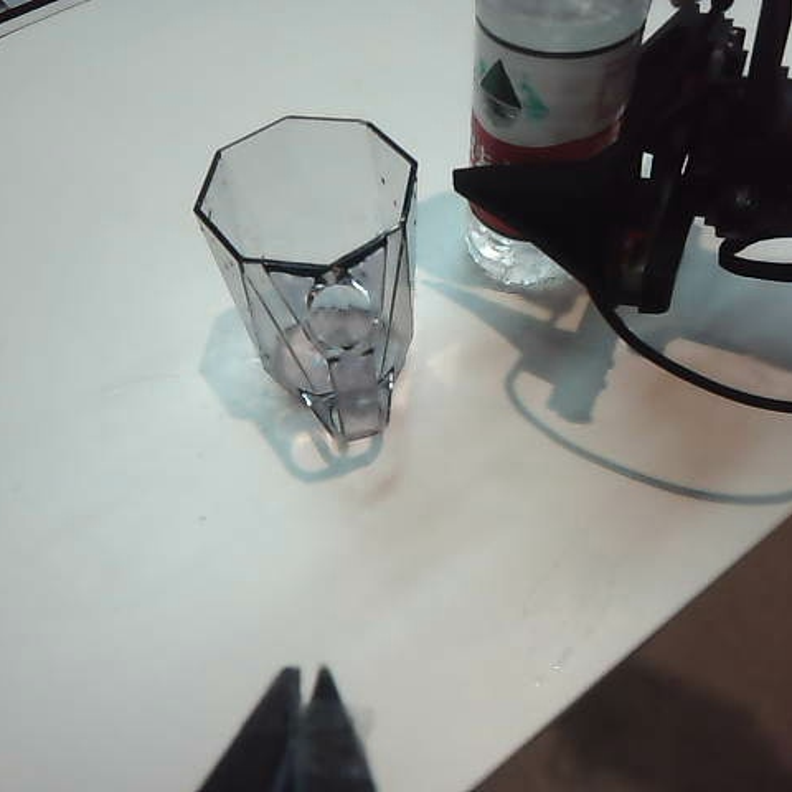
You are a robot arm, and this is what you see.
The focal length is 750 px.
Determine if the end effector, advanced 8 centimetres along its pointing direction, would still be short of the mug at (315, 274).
yes
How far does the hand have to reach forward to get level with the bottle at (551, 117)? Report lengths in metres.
around 0.235 metres
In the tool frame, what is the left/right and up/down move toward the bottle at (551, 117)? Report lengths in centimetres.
7.2 centimetres to the right, 3.4 centimetres up
